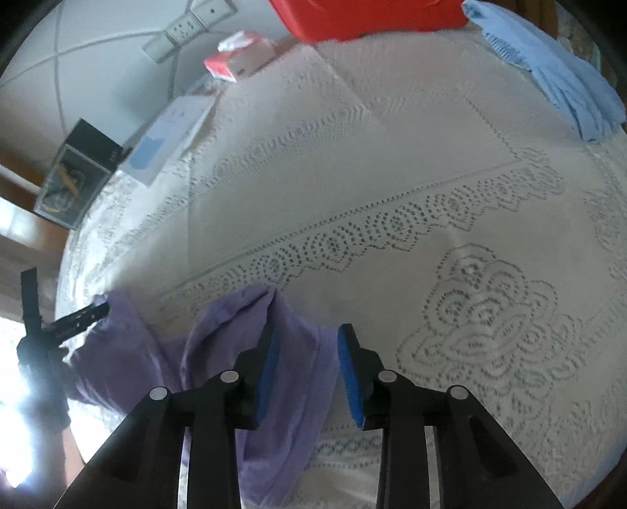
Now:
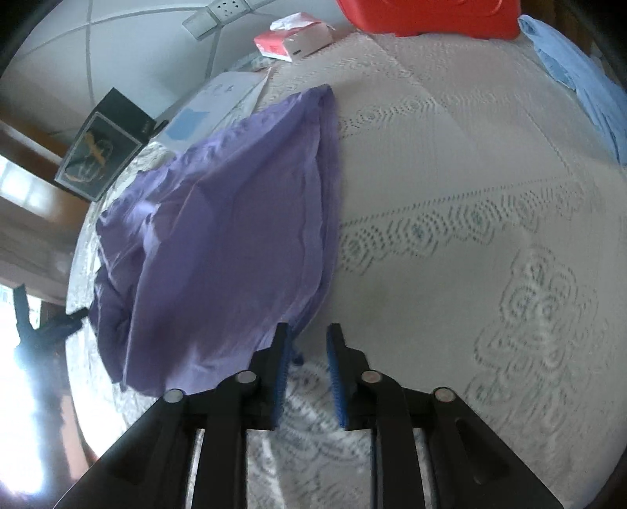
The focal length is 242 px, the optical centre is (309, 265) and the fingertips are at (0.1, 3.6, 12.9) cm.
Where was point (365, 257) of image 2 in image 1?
[283, 274]
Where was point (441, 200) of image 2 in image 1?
[358, 210]
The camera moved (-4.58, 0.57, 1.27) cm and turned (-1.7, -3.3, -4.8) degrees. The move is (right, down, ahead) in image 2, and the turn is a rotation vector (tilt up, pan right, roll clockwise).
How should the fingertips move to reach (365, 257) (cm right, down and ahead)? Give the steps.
Match in image 1: (283, 274)
Lens distortion: small
Corrected for the turn = (283, 274) rotated by (1.7, 3.3, 4.8) degrees = (297, 265)
Disparity in x = 297 - 365 = -68 px
Pixels from centre = 297 - 309 = -12 px
Depth = (focal length * move right - pixels from centre * move ahead) / disparity = (242 * (-4.58) - (-12) * 1.27) / (-68) = (-1108.36 - (-15.24)) / (-68) = -1093.12 / (-68) = 16.1 cm
Right of the camera = (x - centre x) * depth / focal length = (365 - 309) * 16.1 / 242 = 3.7 cm
Down from the camera = (y - centre y) * depth / focal length = (257 - 265) * 16.1 / 242 = -0.5 cm
From the fingertips = (right, down, depth) - fingertips = (3.7, -0.5, 16.1) - (0.1, 3.6, 12.9) = (3.6, -4.1, 3.2) cm
Between the fingers? no
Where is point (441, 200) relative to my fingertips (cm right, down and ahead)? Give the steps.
Match in image 1: (358, 210)
Lens distortion: too large to triangulate
Estimated depth ≈ 14.7 cm
Right of the camera ≈ 9.2 cm
Down from the camera ≈ -4.5 cm
From the fingertips = (right, down, depth) - fingertips = (9.2, -4.5, 14.7) - (0.1, 3.6, 12.9) = (9.1, -8.1, 1.8) cm
Between the fingers? no
